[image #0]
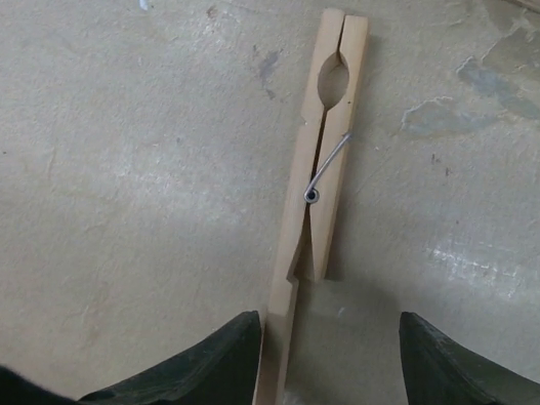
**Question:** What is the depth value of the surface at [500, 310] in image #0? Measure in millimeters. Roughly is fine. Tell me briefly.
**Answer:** 146mm, roughly.

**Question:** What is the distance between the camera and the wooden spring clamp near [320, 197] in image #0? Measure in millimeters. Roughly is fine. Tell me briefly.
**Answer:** 145mm.

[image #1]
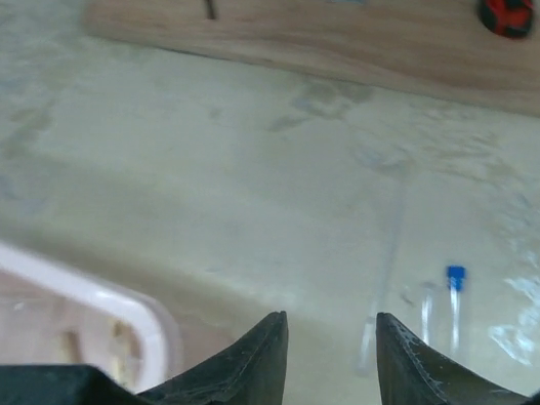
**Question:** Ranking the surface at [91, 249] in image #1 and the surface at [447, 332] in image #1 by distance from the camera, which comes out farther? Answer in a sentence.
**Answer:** The surface at [91, 249] in image #1 is deeper.

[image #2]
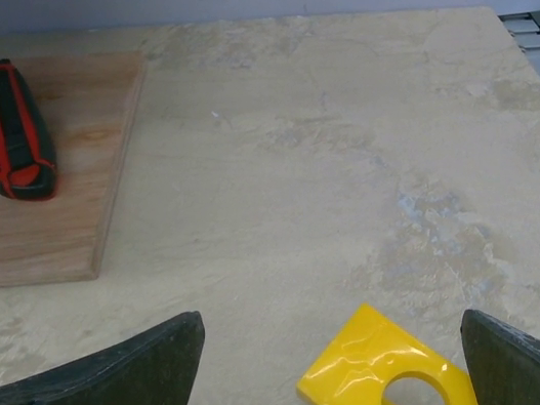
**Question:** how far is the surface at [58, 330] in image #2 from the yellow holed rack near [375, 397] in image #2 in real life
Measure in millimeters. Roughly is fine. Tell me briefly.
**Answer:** Around 196mm, point to point.

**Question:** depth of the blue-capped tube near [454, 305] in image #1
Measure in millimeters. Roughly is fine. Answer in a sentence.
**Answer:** I'd say 302mm.

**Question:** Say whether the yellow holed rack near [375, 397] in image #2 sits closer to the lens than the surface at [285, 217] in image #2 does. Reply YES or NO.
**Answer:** YES

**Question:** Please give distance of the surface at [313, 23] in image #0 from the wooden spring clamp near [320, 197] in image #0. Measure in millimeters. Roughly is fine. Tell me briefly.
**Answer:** Just about 64mm.

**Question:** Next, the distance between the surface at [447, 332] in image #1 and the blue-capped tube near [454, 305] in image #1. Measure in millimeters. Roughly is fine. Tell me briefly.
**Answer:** About 20mm, straight-line.

